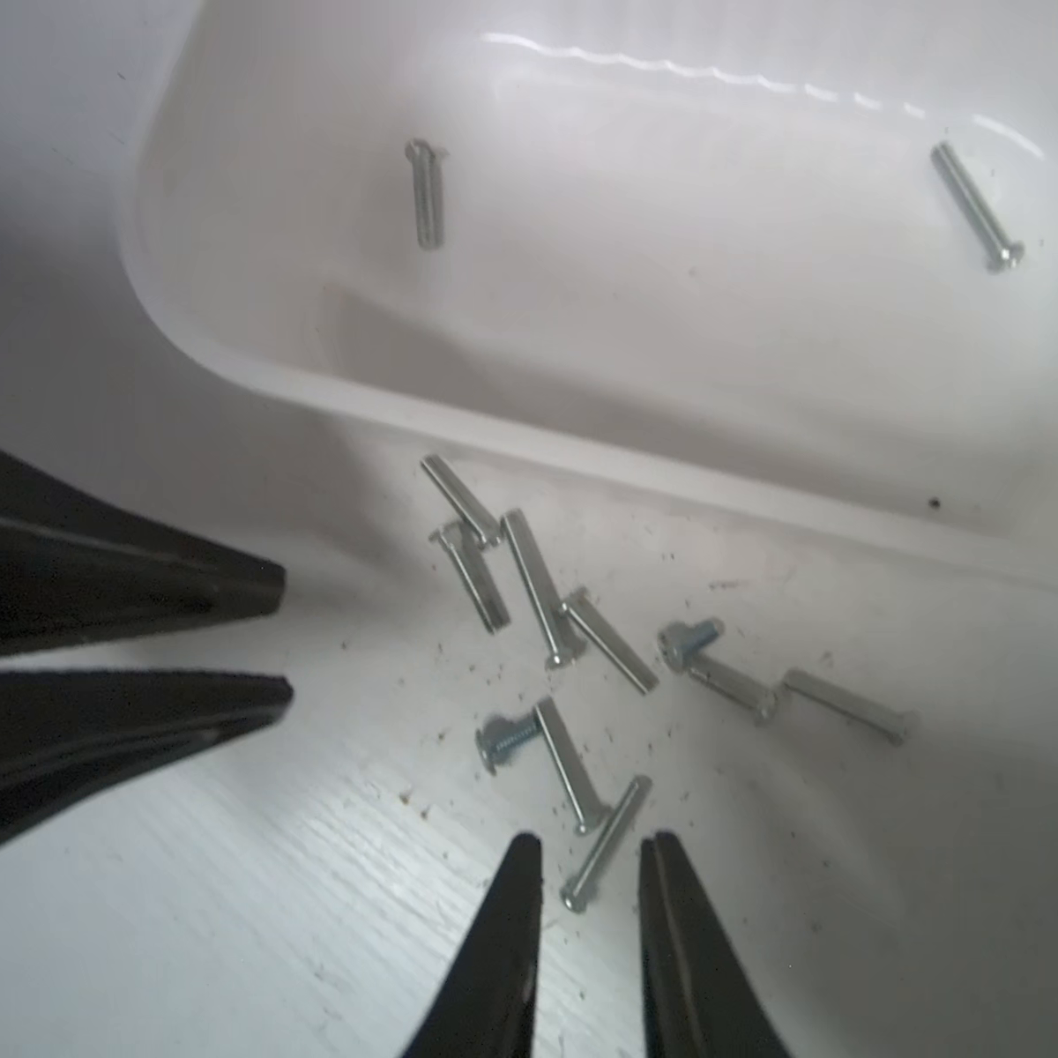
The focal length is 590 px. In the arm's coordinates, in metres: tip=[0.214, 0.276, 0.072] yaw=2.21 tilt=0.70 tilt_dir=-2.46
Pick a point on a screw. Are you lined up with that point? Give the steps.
Screw: at (501, 733)
Going straight down, the gripper lands at: (597, 789)
Gap right in the picture ≈ -0.027 m
Gap up in the picture ≈ 0.014 m
Picture right, in the arm's axes = (cos(yaw), sin(yaw)) = (cos(2.21), sin(2.21)) = (-0.597, 0.803)
Picture up, in the arm's axes = (-sin(yaw), cos(yaw)) = (-0.803, -0.597)
Move = gap right · picture right + gap up · picture up = -0.027 · (-0.597, 0.803) + 0.014 · (-0.803, -0.597) = (0.005, -0.030) m
Goal = tip + move = (0.214, 0.276) + (0.005, -0.030) = (0.219, 0.246) m
Length of the move = √(0.005² + (-0.030)²) = 0.030 m
Lined up (within 0.02 m)? 0.030 ≥ 0.02, so no
